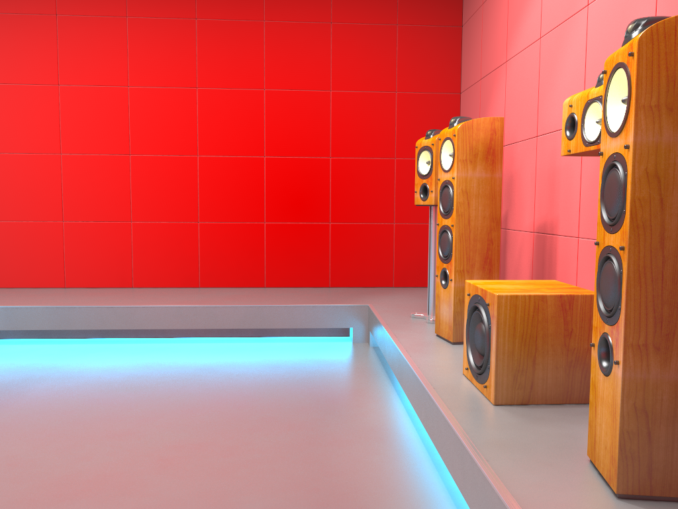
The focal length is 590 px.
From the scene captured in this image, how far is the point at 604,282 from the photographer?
53.1 inches

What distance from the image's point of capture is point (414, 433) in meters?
2.30

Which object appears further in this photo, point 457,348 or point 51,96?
point 51,96

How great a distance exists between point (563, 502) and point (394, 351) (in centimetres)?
150

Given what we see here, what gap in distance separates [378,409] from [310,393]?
376 mm

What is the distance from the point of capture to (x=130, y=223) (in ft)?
14.5

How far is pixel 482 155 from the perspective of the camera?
8.73ft

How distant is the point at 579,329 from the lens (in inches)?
74.1

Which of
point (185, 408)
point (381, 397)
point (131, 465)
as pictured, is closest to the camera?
point (131, 465)

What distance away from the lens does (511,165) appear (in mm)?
3429

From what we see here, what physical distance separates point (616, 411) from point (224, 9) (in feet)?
13.2

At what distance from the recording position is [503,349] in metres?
1.87

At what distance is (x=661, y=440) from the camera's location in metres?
1.26

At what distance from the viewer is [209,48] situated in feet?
14.3

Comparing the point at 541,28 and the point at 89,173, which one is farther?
the point at 89,173

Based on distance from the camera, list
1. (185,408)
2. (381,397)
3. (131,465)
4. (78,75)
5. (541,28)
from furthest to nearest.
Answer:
(78,75)
(541,28)
(381,397)
(185,408)
(131,465)

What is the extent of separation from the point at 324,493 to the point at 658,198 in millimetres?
1257

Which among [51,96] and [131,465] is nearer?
[131,465]

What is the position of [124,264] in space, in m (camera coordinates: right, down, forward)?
(-1.62, 0.08, 4.45)

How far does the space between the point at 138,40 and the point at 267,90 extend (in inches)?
39.4

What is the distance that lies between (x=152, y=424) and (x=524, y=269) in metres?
2.06

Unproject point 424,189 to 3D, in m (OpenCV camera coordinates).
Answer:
(0.48, -0.36, 3.27)

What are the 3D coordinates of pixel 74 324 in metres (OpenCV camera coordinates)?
(-1.65, 0.44, 3.67)
